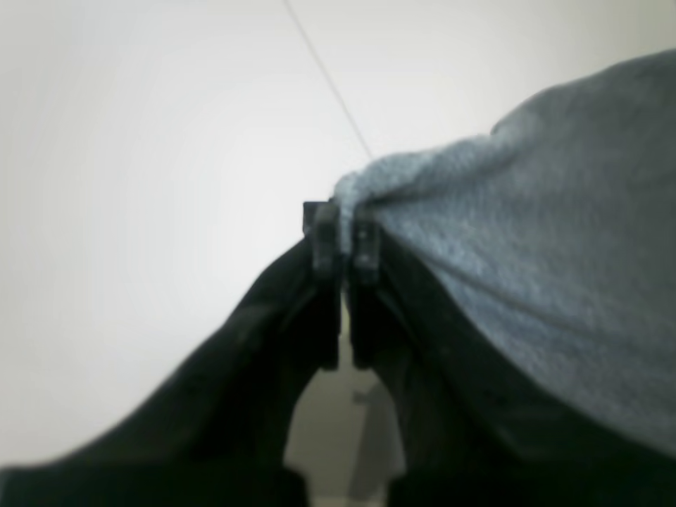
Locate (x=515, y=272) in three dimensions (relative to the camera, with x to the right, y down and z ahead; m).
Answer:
(0.120, 0.013, 0.254)

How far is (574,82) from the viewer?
299mm

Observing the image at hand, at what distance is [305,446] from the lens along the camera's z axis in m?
0.256

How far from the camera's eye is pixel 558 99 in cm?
28.8

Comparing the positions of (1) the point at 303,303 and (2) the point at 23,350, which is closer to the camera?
(1) the point at 303,303

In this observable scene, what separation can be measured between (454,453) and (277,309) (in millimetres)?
41

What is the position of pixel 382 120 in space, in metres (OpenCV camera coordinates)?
(0.035, -0.105, 0.300)

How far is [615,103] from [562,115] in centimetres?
4.4

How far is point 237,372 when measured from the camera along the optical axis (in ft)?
0.211

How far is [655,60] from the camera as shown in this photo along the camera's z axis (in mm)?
294

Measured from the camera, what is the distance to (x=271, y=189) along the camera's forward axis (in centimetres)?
29.0

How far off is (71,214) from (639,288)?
0.413 m

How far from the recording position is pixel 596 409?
0.782ft

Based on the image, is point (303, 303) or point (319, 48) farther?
point (319, 48)

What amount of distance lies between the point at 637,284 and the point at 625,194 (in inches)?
2.60

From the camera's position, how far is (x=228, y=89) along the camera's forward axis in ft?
1.009

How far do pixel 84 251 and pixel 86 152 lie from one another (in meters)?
0.078

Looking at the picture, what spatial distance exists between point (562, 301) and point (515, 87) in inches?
6.85

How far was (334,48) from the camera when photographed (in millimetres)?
314

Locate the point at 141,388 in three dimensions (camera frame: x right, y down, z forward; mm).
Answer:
(-133, 92, 262)

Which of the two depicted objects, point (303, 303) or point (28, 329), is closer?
point (303, 303)
